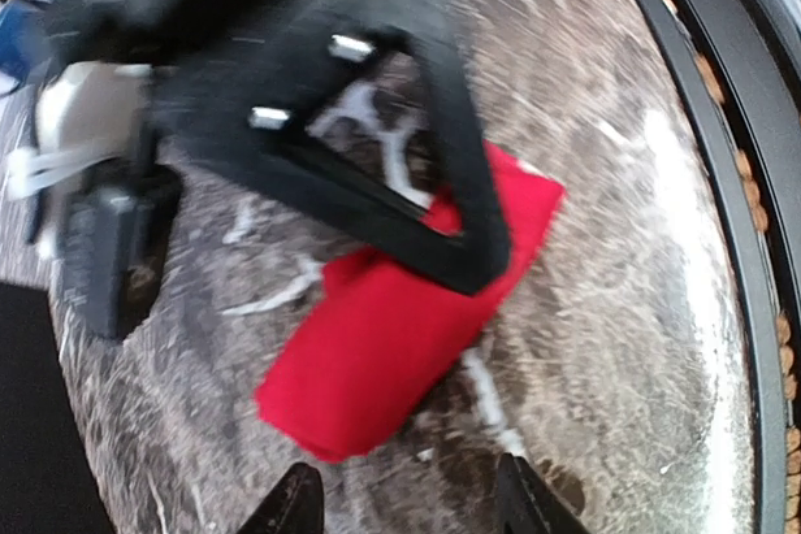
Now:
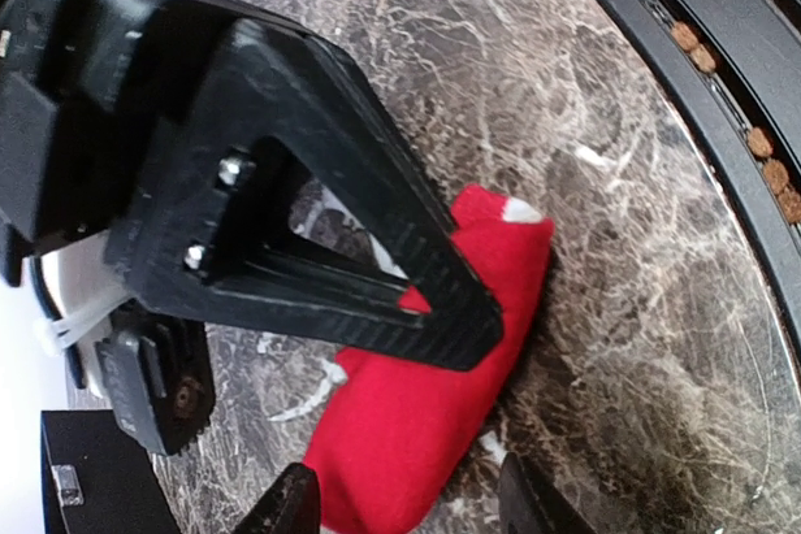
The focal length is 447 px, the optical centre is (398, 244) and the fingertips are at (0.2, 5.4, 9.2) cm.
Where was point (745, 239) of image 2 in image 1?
[721, 230]
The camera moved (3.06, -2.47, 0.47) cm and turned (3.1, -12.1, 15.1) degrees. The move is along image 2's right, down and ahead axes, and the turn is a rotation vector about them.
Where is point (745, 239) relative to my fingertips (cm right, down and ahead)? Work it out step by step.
Same point in image 1: (721, 230)
Lens distortion: too large to triangulate
Depth by eye ≈ 8.0 cm
Right of the camera ≈ 7.9 cm
Down from the camera ≈ -0.1 cm
Offset = (right, down, depth) - fingertips = (7.9, -0.1, 8.0) - (0.2, 5.4, 9.2) = (7.7, -5.5, -1.2) cm
Between the fingers? no
